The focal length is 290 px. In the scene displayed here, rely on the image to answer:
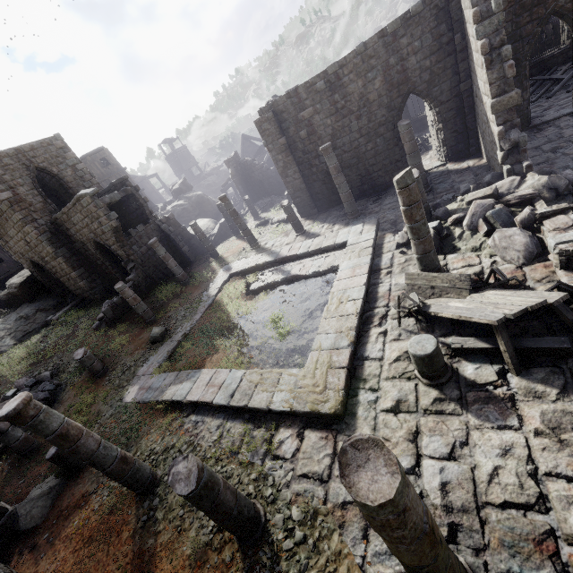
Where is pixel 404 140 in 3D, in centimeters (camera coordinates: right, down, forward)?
(515, -640, 1252)

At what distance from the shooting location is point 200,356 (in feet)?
38.4

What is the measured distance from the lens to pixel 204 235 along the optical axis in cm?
2000

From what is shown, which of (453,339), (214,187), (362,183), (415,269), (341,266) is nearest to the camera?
(453,339)

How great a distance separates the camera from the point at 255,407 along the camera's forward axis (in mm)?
7512

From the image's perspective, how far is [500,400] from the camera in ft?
17.2

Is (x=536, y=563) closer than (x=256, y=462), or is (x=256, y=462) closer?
(x=536, y=563)

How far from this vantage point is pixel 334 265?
12.9 m

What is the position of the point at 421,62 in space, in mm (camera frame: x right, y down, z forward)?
(6121, -10189, 13016)

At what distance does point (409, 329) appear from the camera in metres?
7.55

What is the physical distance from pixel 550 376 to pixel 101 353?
16956mm

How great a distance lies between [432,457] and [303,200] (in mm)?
16201

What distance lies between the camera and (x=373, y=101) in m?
14.5

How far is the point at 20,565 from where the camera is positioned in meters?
7.02

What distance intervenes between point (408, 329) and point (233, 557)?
615cm

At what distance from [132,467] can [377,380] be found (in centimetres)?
635

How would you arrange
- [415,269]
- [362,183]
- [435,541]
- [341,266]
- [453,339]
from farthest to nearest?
[362,183] > [341,266] > [415,269] > [453,339] > [435,541]

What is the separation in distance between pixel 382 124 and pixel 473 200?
7.95 meters

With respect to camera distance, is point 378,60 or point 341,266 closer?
point 341,266

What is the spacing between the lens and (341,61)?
45.8ft

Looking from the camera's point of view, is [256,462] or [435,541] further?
[256,462]

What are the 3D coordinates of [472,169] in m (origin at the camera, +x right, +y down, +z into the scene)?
(8.52, -5.36, 13.14)

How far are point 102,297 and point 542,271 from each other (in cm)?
2397
